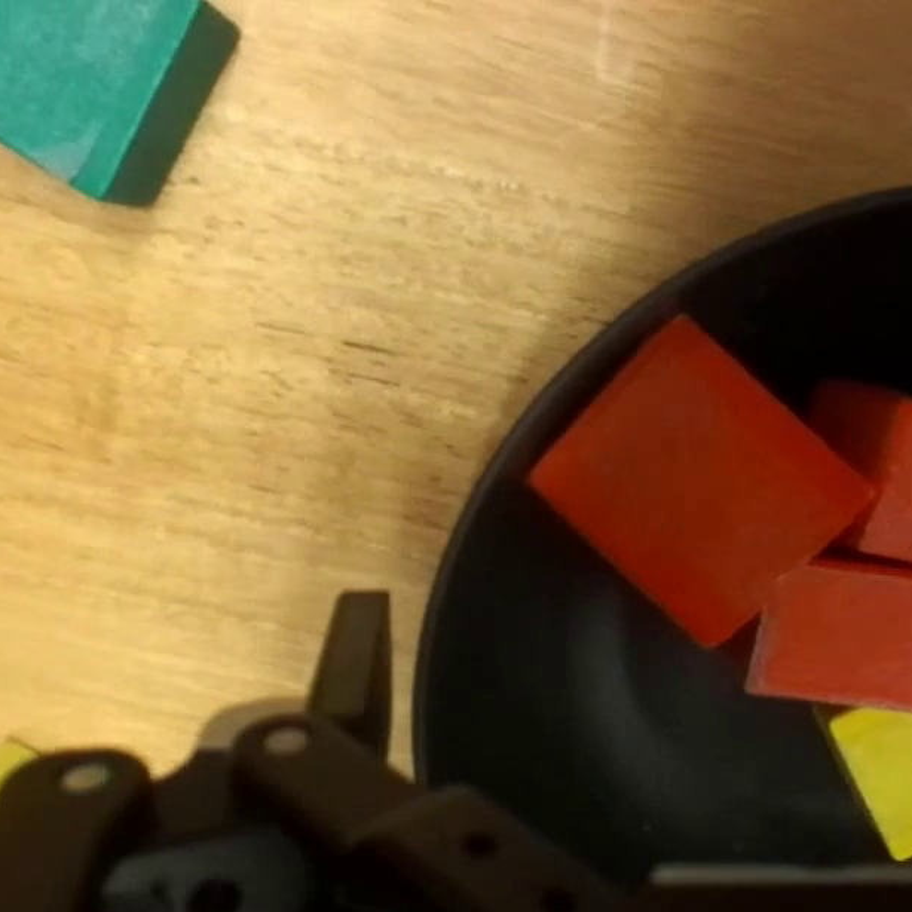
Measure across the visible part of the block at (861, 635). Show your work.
Actual size ≈ 2.7 cm
Edge pixels: (853, 706), (871, 562)
Apparent size = sqrt((871 - 853)^2 + (706 - 562)^2) = 145 px
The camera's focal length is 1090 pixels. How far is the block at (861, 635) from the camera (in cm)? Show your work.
Distance from the camera = focal length * actual size / apparent size = 1090 * 2.7 / 145 = 20.3 cm
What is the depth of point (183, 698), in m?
0.248
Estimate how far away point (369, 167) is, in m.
0.218
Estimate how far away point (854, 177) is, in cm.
21.7
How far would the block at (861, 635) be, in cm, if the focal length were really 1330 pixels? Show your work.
Distance from the camera = focal length * actual size / apparent size = 1330 * 2.7 / 145 = 24.8 cm
